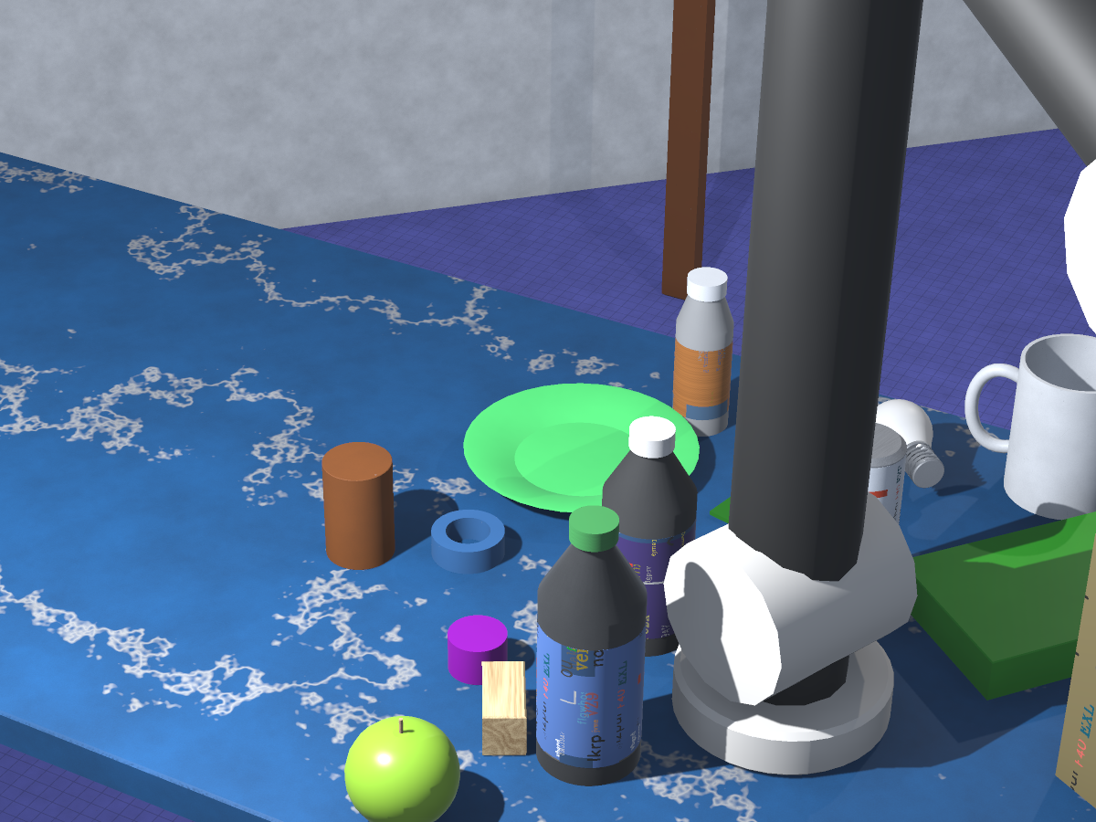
The vector from the plate at pixel (563, 442) to the bottle at pixel (703, 353) has a length of 0.13m.
The bottle at pixel (703, 353) sits 1.77m from the camera.
Of the surface at (974, 584) and the surface at (129, 226), the camera is closer to the surface at (974, 584).
distance from the surface at (1024, 213) to the surface at (974, 584) is roughly 2.56m
Of the plate at pixel (563, 442) and the surface at (1024, 213), the one nearer the lens is the plate at pixel (563, 442).
Measured from the camera, the bulb at pixel (916, 438) is 1.74m away.
The estimated depth of the surface at (231, 625) from the camera is 1.61m.
